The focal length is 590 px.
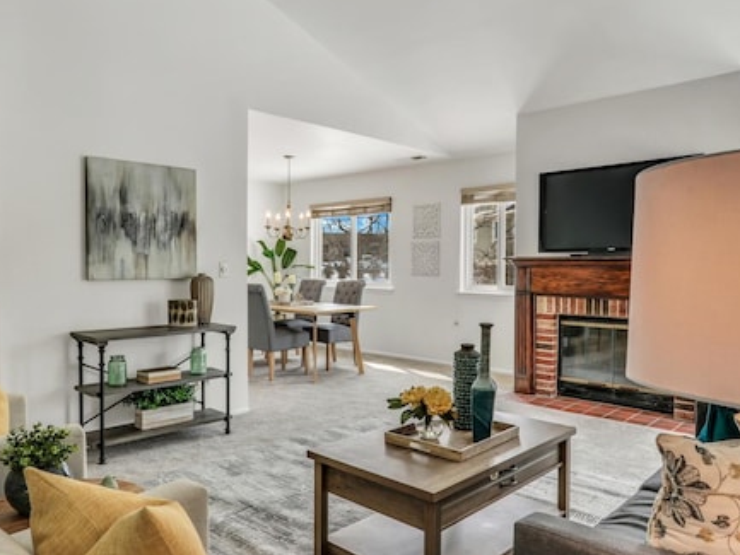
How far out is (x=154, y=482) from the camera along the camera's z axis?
3.18m

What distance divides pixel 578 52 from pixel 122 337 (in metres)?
3.74

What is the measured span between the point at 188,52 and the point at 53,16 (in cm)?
93

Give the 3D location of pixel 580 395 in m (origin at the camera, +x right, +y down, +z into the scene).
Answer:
(1.77, 1.00, 5.22)

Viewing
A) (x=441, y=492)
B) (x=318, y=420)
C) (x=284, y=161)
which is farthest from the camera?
(x=284, y=161)

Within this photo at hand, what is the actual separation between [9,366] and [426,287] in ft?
15.3

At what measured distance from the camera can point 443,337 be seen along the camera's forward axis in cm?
693

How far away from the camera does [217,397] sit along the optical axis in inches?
175

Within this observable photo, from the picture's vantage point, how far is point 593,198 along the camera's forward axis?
493 cm

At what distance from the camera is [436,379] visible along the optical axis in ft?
19.6

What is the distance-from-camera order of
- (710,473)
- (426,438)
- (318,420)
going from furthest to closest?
(318,420) > (426,438) > (710,473)

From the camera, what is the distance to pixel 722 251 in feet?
2.35

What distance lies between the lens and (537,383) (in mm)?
5356

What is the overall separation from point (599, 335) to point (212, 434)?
10.6 ft

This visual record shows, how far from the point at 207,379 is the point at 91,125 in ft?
6.20

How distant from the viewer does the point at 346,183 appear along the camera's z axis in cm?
802

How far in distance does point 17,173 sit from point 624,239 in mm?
4284

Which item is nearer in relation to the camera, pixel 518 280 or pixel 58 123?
pixel 58 123

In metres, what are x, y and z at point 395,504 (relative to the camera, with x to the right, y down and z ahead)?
(0.08, 0.77, 2.06)

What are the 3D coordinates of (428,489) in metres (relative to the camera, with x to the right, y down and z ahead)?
(0.18, 0.68, 1.93)

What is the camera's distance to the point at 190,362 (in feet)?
13.5

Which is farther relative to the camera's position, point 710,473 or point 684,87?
point 684,87

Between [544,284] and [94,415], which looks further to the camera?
[544,284]
